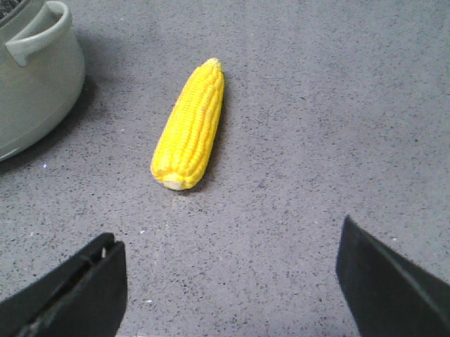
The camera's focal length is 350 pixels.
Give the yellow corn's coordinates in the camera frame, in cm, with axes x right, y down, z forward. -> (-3.7, -0.6, 31.2)
